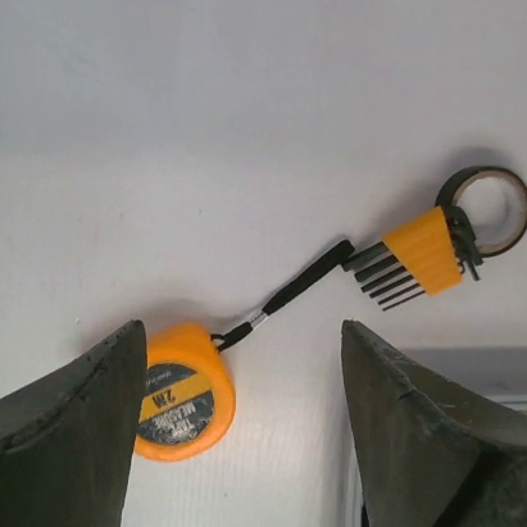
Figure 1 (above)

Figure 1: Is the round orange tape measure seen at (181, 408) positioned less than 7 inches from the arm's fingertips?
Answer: Yes
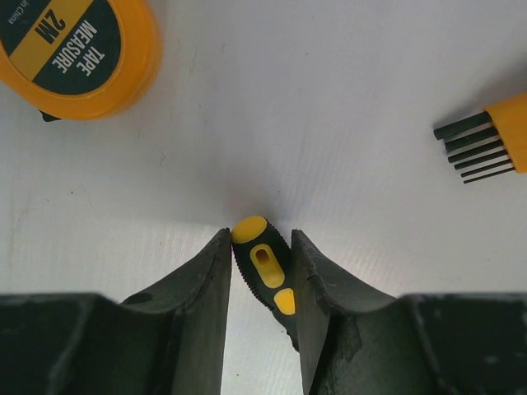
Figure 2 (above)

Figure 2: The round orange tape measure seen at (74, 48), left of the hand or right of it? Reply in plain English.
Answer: The answer is left.
